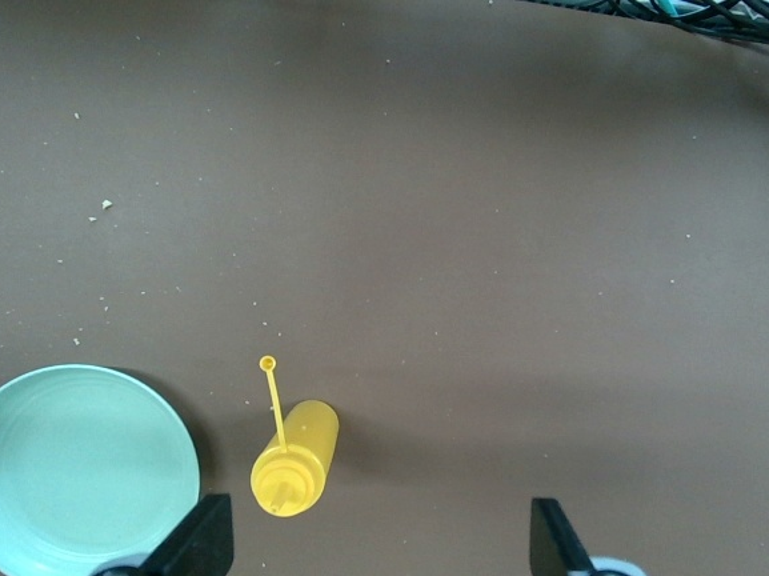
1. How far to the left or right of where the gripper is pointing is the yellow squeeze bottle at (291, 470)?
69 millimeters to the left
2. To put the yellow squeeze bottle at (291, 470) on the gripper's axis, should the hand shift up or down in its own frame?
down
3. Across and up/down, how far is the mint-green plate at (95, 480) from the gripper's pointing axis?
275 millimeters to the left, then 114 millimeters down
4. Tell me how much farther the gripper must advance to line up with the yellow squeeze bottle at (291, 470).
about 156 millimeters
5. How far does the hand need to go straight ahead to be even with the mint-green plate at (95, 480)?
about 280 millimeters
